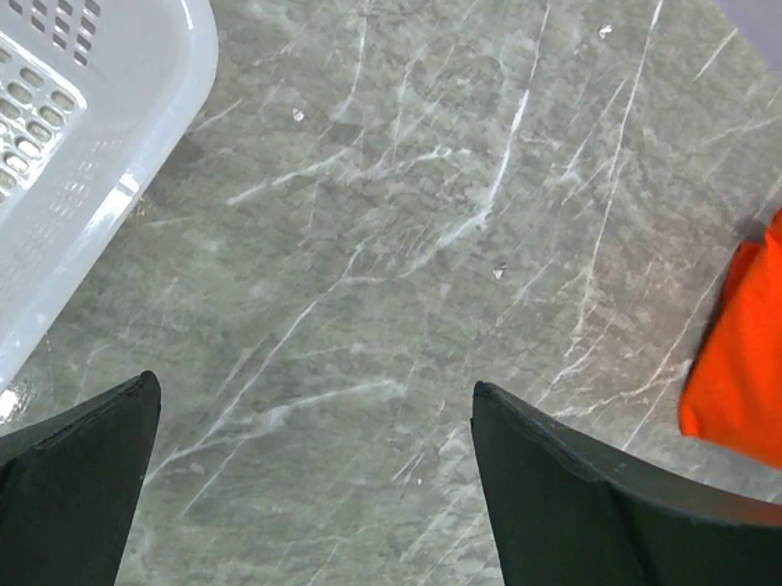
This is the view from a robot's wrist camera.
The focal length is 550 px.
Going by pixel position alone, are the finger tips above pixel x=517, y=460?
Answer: yes
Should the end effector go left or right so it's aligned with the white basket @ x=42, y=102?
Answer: left
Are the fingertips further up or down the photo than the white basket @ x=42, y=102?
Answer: down
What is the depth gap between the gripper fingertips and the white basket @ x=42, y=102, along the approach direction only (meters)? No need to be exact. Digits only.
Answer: 0.17
